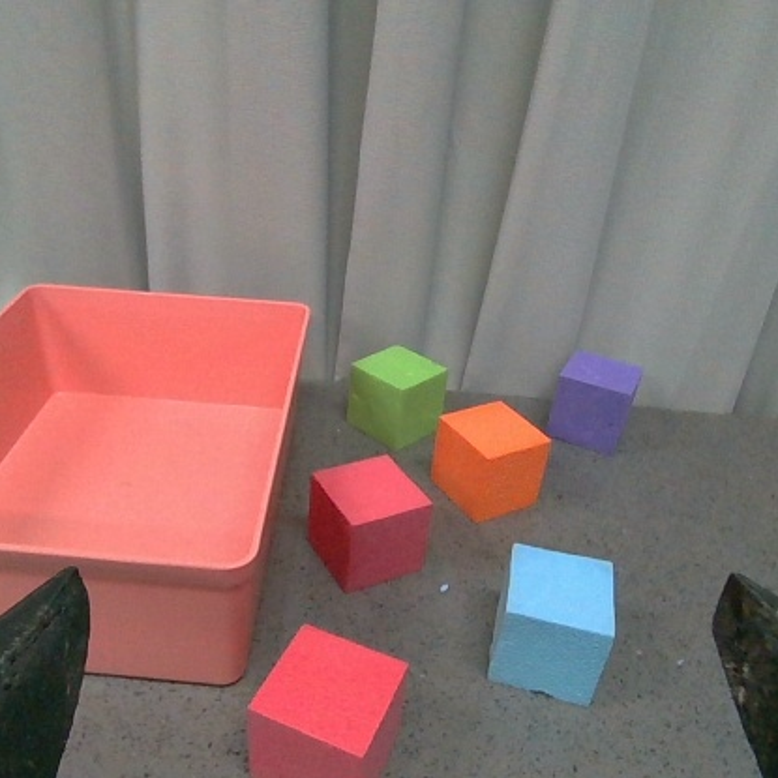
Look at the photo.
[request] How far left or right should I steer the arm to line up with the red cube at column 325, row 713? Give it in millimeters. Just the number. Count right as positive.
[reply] -11
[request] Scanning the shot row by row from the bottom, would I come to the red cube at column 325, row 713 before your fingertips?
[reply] yes
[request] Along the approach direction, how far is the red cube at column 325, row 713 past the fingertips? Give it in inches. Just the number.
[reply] 6.3
